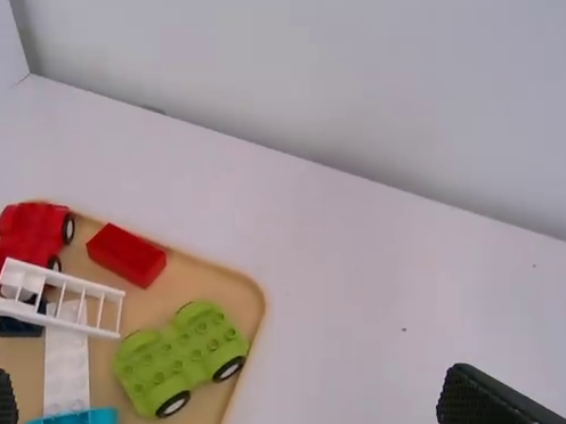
### Nudging the white ladder sideways with fingers on its left side in the camera's view: away from the gripper or toward the gripper?
toward the gripper

### Which edge of the image, right or left, is the white ladder closer to than the gripper is?
left

